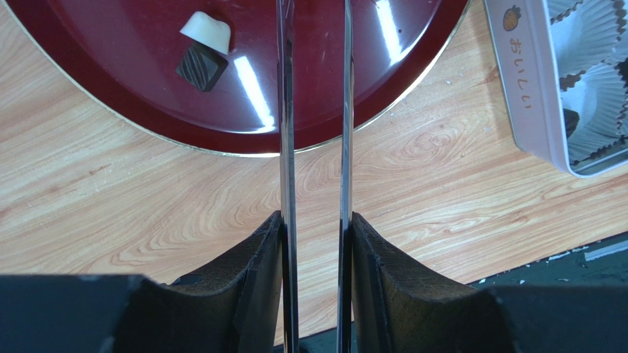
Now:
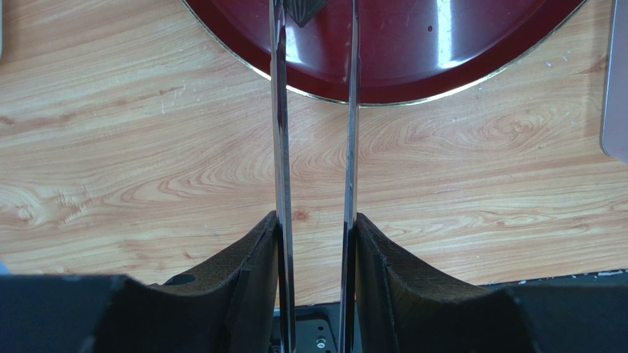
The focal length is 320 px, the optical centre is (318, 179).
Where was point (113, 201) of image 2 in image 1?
hidden
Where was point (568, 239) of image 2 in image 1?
[513, 233]
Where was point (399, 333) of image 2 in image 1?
on the gripper
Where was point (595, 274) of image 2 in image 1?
[546, 259]
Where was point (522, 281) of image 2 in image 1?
[482, 280]
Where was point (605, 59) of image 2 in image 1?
[496, 68]
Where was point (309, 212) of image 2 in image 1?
hidden
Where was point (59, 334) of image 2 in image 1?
on the gripper
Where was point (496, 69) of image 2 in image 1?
[395, 100]
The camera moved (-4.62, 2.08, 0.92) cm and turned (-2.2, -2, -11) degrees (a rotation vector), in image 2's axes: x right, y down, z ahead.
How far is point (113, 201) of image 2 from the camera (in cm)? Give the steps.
In image 1: hidden, so can't triangulate
Depth by eye ≈ 30.9 cm
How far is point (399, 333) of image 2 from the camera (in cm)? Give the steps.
In image 1: it moves with the camera, so can't triangulate
Depth by eye ≈ 6.3 cm
